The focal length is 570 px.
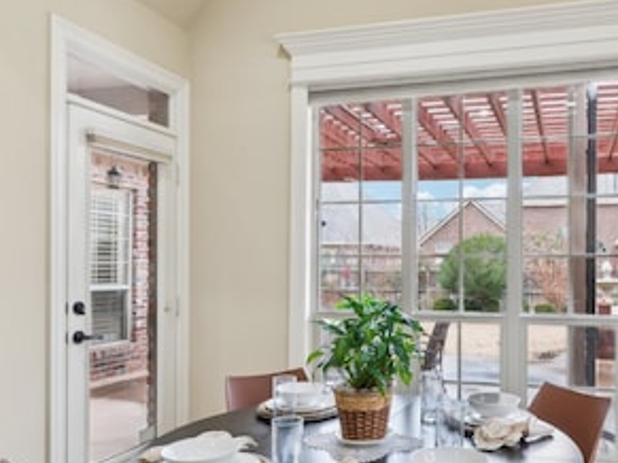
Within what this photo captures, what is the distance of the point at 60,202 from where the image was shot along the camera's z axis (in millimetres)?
2953

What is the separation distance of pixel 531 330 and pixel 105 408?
2.25 m

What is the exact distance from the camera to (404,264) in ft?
10.5

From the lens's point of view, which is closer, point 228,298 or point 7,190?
point 7,190

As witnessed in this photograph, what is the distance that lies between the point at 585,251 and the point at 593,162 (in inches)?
18.5

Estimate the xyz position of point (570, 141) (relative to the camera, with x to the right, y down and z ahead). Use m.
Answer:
(1.38, -0.48, 2.83)

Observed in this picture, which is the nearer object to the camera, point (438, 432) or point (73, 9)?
point (438, 432)

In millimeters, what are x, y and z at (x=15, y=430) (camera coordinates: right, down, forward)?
(-1206, 862, 2758)

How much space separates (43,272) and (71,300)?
184 millimetres

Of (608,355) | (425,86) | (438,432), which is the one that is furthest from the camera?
(425,86)

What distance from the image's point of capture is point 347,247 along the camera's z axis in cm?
339

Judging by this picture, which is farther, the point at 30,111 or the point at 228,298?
the point at 228,298

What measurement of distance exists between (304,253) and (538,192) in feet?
4.50

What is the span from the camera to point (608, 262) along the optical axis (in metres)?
2.70

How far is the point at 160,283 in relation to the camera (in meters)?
3.56

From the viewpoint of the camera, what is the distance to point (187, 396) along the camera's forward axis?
3.62 metres

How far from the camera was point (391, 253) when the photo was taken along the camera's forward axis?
3266mm

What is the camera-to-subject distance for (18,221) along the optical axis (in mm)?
2808

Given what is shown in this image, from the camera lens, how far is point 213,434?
1712mm

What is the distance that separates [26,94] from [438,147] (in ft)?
6.36

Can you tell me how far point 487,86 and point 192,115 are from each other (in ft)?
5.90

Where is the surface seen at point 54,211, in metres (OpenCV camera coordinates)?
(-1.10, -0.08, 2.93)

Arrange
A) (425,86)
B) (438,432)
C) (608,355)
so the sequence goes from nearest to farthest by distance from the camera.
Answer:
(438,432)
(608,355)
(425,86)
